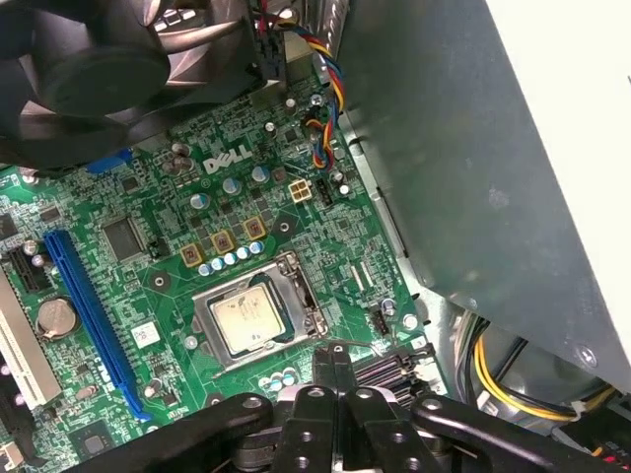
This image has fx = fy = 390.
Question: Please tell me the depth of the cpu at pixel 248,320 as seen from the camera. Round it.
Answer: 21 centimeters.

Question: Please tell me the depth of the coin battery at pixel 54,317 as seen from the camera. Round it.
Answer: 21 centimeters.

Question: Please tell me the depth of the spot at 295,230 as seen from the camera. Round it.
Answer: 22 centimeters.

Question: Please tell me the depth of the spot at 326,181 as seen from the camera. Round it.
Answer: 21 centimeters.

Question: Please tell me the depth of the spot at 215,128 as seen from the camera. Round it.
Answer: 21 centimeters.

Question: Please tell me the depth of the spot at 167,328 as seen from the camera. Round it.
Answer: 22 centimeters.

